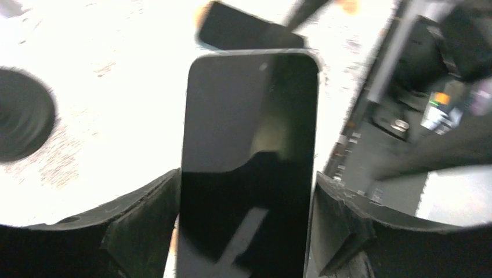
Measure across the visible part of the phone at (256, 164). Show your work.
Actual size: about 6.7 cm
Edge pixels: (181, 160), (312, 167)
Size in pixels = sqrt((312 - 181)^2 + (167 - 160)^2) = 131 px
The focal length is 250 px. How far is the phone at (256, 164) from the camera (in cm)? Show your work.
Depth = focal length * actual size / size in pixels = 250 * 6.7 / 131 = 12.8 cm
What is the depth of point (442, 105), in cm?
36.4
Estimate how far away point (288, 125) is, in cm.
11.7
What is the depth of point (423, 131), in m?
0.35
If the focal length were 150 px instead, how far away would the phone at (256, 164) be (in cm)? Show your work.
Depth = focal length * actual size / size in pixels = 150 * 6.7 / 131 = 7.7 cm
